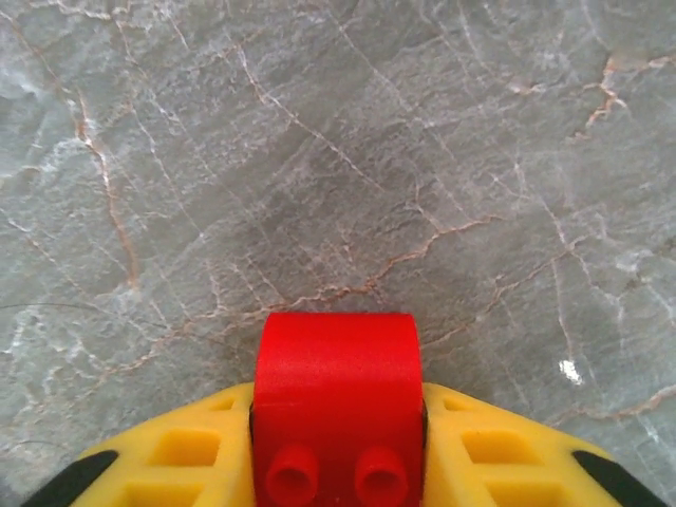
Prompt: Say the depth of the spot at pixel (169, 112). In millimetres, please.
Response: 87 millimetres

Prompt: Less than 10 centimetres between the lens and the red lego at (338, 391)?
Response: yes

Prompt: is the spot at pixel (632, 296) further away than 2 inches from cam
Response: yes

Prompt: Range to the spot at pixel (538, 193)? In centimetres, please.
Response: 8.6 centimetres

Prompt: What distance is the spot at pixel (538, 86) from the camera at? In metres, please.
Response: 0.082 metres

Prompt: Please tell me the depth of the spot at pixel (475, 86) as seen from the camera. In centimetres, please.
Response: 8.3 centimetres

